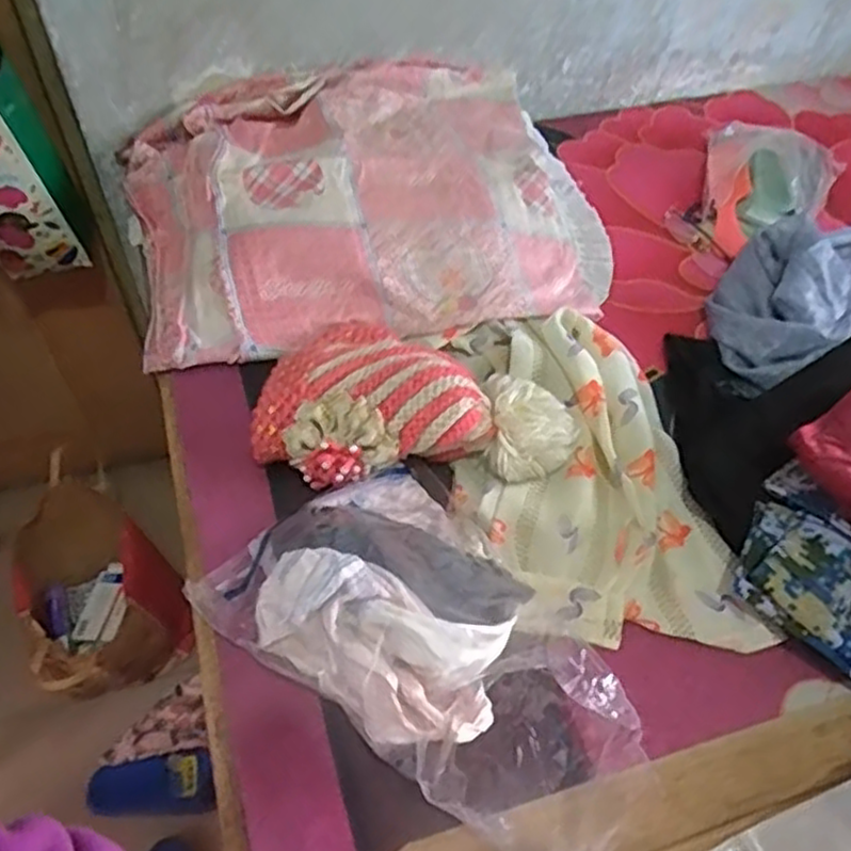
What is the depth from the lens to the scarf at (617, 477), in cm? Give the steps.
Edge pixels: (563, 309), (741, 653)
Physical span across the line of sight ~ 37.7 cm
Apparent span = sqrt((741 - 563)**2 + (653 - 309)**2) = 387 px
Focal length ~ 760 px
Depth = focal length * physical span / apparent span = 760 * 37.7 / 387 = 74.0 cm
